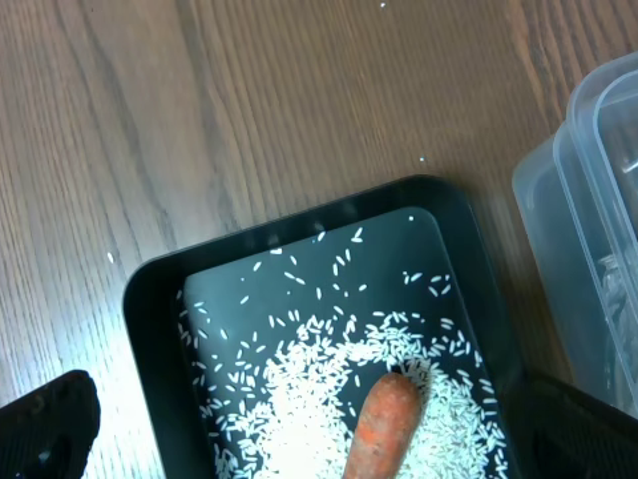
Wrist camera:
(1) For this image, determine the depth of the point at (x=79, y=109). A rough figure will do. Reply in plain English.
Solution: It's 28cm away.
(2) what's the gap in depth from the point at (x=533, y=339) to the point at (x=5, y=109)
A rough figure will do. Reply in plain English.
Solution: 4cm, approximately.
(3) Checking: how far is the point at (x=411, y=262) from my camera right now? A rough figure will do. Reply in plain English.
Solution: That's 25cm.
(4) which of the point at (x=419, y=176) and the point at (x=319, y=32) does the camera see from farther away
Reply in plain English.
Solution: The point at (x=319, y=32) is farther.
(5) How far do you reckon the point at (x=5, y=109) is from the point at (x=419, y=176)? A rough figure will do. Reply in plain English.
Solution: About 28cm.
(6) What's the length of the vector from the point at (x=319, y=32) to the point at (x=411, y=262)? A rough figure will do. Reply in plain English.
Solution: Close to 15cm.
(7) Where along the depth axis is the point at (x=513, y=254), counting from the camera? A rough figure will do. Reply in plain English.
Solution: The depth is 25cm.
